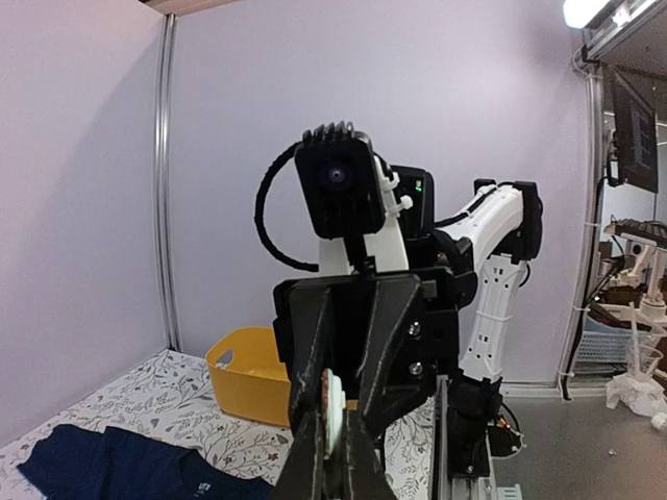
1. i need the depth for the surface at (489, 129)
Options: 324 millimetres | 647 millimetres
647 millimetres
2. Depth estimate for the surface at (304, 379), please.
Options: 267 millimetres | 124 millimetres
124 millimetres
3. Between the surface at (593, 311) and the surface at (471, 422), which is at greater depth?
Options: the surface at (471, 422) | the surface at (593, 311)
the surface at (593, 311)
